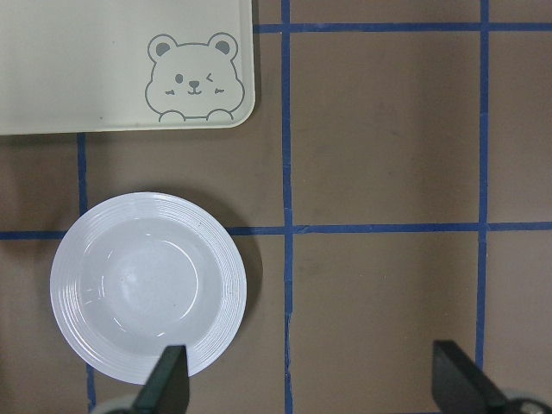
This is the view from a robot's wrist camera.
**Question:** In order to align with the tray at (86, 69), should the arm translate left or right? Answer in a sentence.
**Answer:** Compared with the jaws, the tray at (86, 69) is off to the left.

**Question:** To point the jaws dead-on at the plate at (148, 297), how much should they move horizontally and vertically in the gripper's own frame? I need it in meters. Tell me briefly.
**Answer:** Go 0.169 m left and 0.088 m down.

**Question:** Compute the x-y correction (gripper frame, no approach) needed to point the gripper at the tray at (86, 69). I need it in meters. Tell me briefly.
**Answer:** The gripper should go 0.237 m left and 0.184 m up.

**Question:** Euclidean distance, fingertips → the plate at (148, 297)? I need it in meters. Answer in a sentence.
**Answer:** The separation between the fingertips and the plate at (148, 297) measures 0.369 m.

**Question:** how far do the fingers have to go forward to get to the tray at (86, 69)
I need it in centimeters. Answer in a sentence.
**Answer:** Along the tool axis, the tray at (86, 69) sits beyond the tool tip by 33.0 cm.

